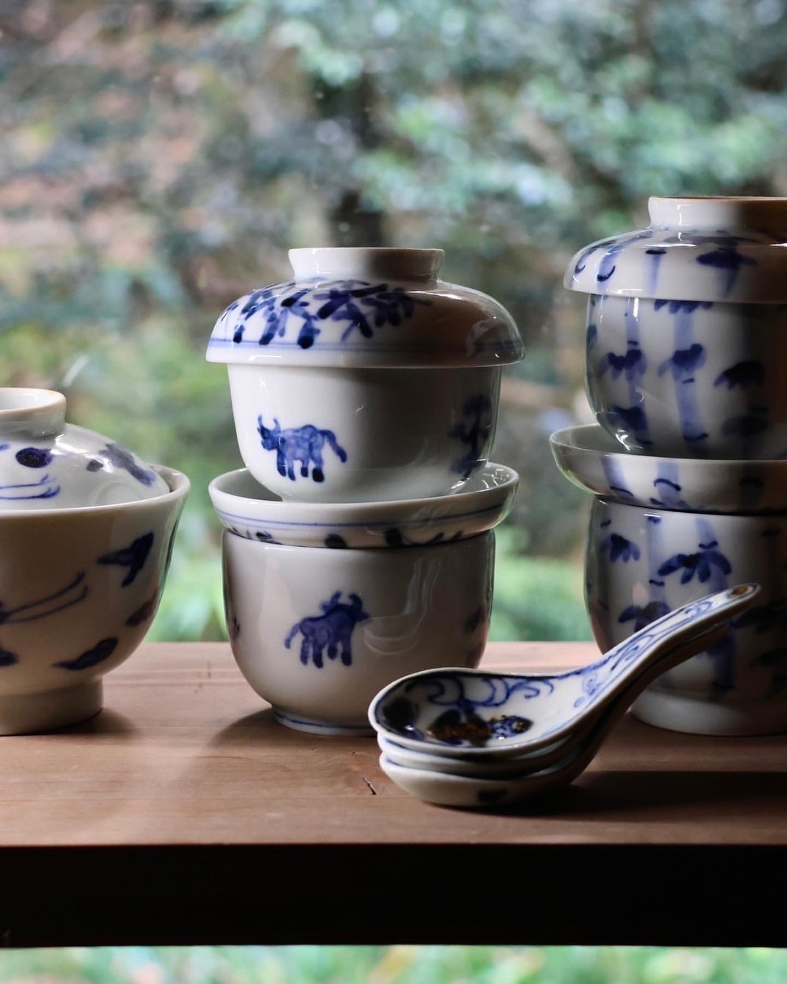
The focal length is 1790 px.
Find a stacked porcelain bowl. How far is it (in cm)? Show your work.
Position in the image: (361, 477)
Edge pixels: (338, 733), (381, 249)
Size in pixels = √((381 - 338)² + (733 - 249)²) = 486 px
Actual size ≈ 13.4 cm
Depth = focal length · actual size / size in pixels = 1790 · 13.4 / 486 = 49.4 cm
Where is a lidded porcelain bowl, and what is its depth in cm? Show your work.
Position in the image: (363, 375)
Edge pixels: (230, 381), (520, 357)
Size in pixels = √((520 - 230)² + (381 - 357)²) = 291 px
Actual size ≈ 7.9 cm
Depth = focal length · actual size / size in pixels = 1790 · 7.9 / 291 = 48.6 cm
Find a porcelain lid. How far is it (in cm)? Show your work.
Position in the image: (366, 316)
Edge pixels: (221, 316), (511, 316)
Size in pixels = 511 - 221 = 290 px
Actual size ≈ 7.8 cm
Depth = focal length · actual size / size in pixels = 1790 · 7.8 / 290 = 48.1 cm
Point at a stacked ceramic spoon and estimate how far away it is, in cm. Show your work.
Position in the image: (528, 714)
Edge pixels: (383, 771), (756, 593)
Size in pixels = √((756 - 383)² + (771 - 593)²) = 413 px
Actual size ≈ 10.8 cm
Depth = focal length · actual size / size in pixels = 1790 · 10.8 / 413 = 46.8 cm
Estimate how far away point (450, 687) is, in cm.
49.1
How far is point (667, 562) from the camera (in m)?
0.506
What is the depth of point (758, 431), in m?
0.501
